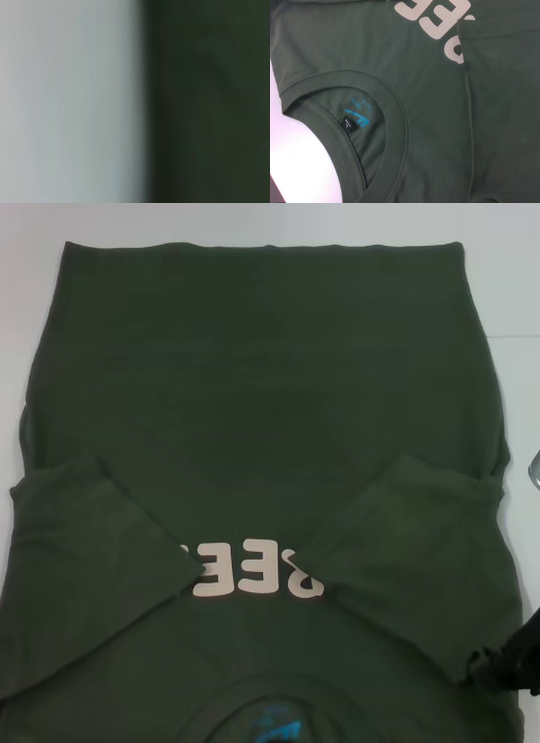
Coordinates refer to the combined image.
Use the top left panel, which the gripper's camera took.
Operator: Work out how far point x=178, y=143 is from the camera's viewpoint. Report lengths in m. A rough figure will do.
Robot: about 0.25 metres
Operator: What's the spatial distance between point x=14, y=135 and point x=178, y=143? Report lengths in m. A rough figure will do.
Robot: about 0.07 metres
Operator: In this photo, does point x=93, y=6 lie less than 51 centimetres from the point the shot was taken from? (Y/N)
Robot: Y
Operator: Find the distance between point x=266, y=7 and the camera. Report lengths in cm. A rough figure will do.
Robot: about 30 centimetres
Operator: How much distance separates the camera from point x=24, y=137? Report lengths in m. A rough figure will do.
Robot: about 0.21 metres
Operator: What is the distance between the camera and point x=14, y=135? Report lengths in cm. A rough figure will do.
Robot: about 21 centimetres
